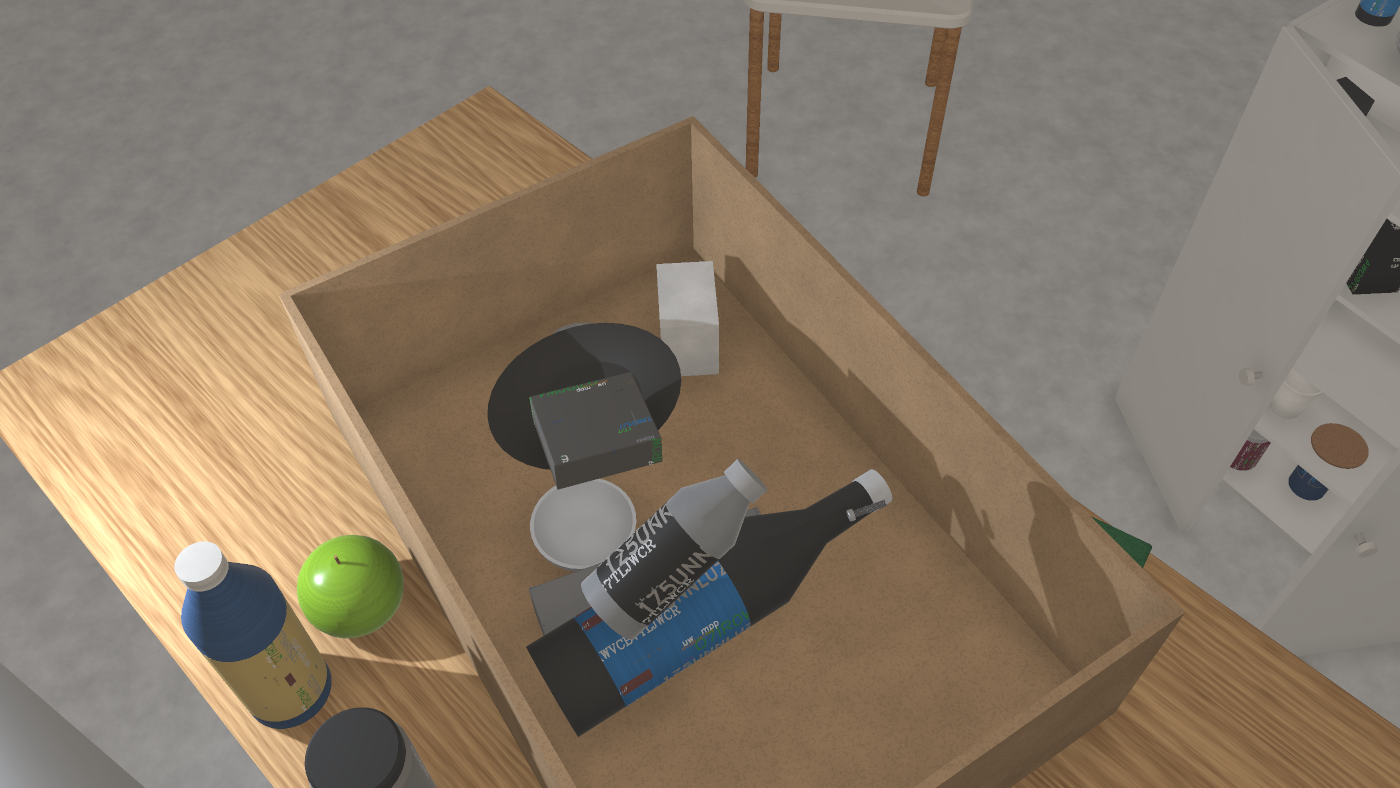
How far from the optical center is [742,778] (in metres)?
0.873

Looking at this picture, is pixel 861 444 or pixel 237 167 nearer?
pixel 861 444

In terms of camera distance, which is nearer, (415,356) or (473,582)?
(473,582)

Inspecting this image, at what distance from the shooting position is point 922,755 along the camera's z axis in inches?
34.73

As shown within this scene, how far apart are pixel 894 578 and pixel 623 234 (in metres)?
0.415

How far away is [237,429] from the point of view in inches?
42.36

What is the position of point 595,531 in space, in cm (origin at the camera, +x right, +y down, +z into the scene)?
(-8.9, 11.7, 99.8)

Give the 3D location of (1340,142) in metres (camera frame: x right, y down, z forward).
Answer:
(0.812, -0.319, 1.482)

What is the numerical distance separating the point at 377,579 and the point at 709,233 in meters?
0.464

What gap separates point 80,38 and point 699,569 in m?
2.835

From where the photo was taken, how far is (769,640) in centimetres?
94.0

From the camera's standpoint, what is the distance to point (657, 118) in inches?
107.47

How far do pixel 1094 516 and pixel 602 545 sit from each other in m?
0.425

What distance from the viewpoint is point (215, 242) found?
2.500 metres

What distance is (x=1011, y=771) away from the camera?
81.9 centimetres

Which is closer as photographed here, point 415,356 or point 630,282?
point 415,356

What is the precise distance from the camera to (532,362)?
1.015 meters
